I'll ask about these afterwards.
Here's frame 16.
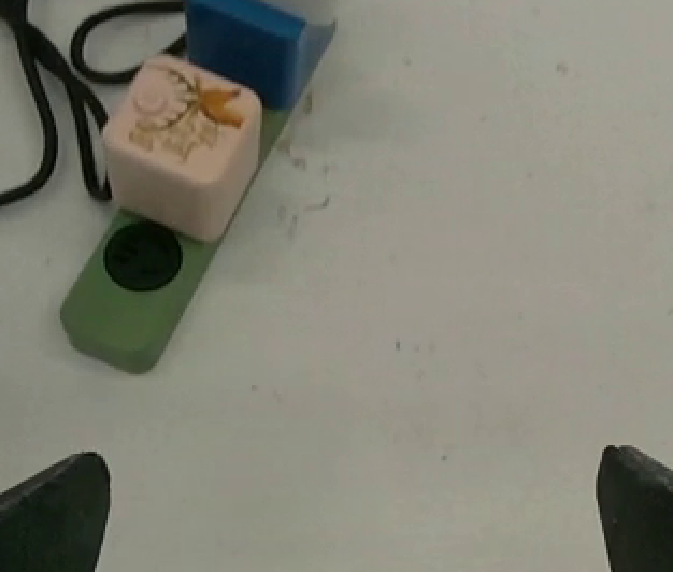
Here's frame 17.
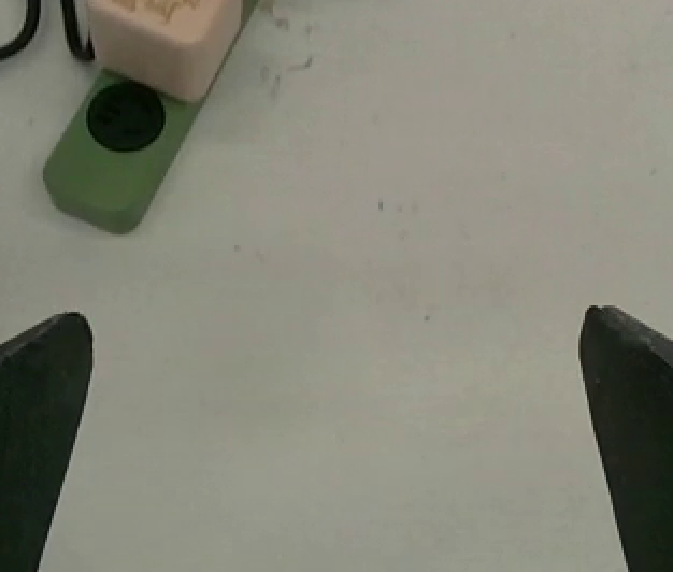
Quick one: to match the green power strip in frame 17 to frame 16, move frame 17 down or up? down
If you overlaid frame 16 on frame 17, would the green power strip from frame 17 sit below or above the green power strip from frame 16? above
